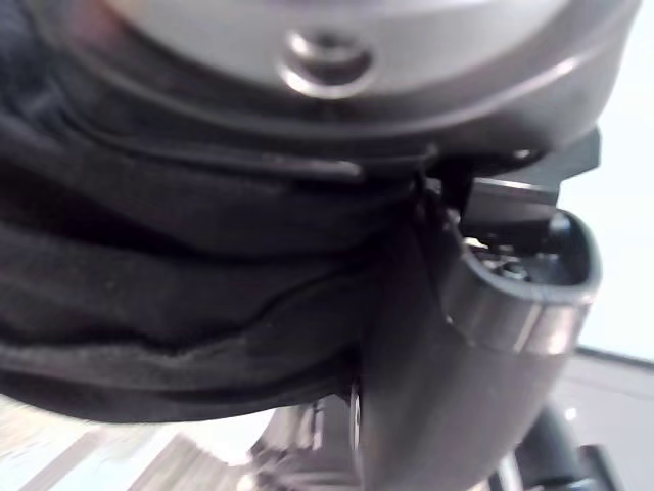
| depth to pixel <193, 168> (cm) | 6.3 |
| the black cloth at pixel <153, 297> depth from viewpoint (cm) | 7.9 |
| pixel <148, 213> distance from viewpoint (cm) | 6.8 |
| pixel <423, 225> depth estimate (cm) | 5.9 |
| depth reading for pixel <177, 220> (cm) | 6.9 |
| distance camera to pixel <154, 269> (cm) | 7.7 |
